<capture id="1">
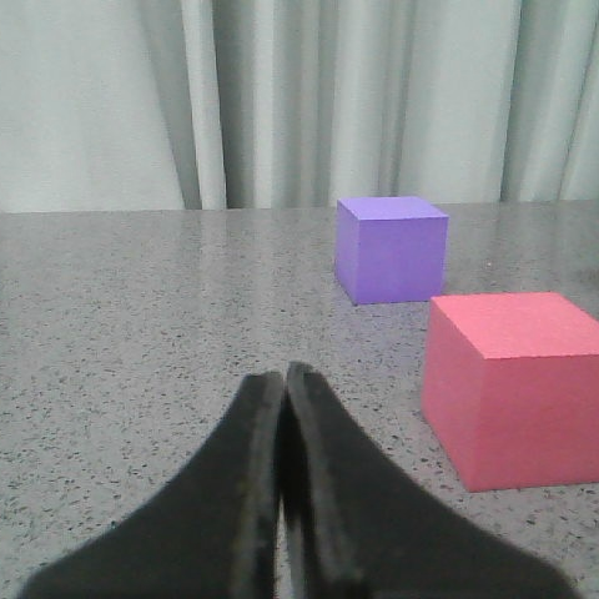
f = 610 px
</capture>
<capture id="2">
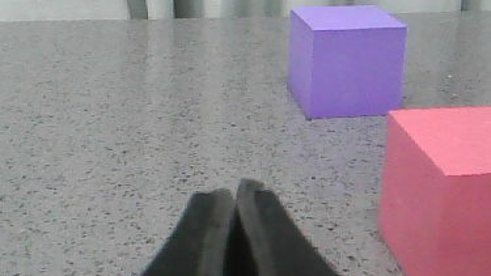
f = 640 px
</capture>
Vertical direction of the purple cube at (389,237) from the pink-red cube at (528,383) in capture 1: up
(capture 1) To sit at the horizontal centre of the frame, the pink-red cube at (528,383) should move left.
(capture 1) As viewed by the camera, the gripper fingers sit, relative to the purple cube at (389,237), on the left.
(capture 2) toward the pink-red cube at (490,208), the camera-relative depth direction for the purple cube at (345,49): closer
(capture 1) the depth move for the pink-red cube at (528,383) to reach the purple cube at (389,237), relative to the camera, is farther
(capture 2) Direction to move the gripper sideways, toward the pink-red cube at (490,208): right.
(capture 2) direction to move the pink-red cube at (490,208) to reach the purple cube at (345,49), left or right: left
